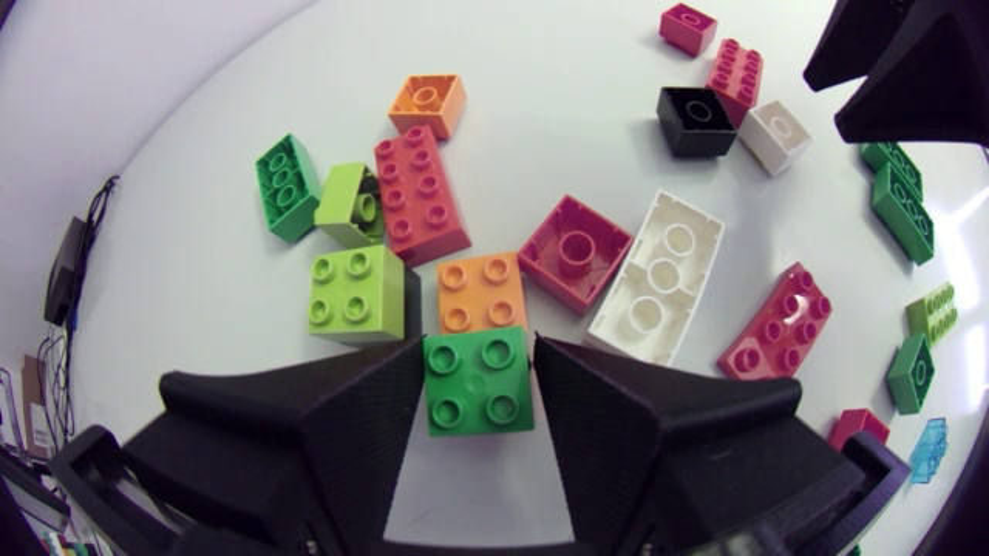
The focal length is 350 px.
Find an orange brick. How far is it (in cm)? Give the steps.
Position in the image: (479, 283)
Endpoints: (439, 296), (522, 289)
Apparent span = √((522 - 439)² + (296 - 289)²) = 83 px
Actual span ≈ 3.0 cm
Depth = focal length × actual span / apparent span = 350 × 3.0 / 83 = 12.7 cm
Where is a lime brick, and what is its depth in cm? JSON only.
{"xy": [359, 275], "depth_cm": 11.8}
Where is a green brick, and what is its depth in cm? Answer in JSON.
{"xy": [479, 394], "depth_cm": 8.8}
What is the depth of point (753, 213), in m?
0.130
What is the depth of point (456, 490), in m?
0.118
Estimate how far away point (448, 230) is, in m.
0.141
